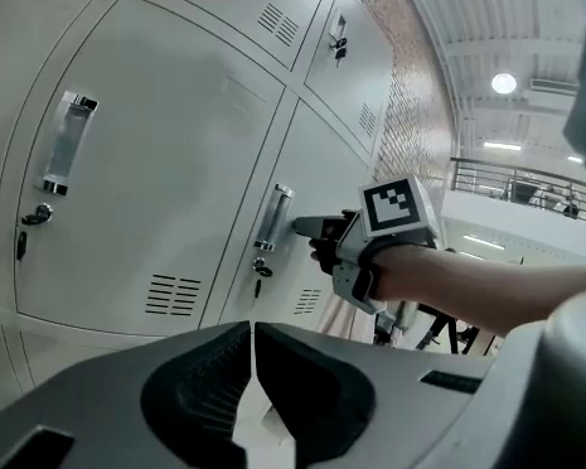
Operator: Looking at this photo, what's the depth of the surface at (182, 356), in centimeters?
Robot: 5.8 centimeters.
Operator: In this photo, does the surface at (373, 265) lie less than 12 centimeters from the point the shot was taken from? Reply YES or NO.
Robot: NO.
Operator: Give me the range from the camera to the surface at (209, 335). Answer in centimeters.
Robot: 7.9 centimeters.
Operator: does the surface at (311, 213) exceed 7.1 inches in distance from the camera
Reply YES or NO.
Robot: YES.
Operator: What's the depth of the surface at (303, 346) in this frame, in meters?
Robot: 0.076 meters.
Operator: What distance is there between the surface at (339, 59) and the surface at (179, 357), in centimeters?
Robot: 54.5 centimeters.
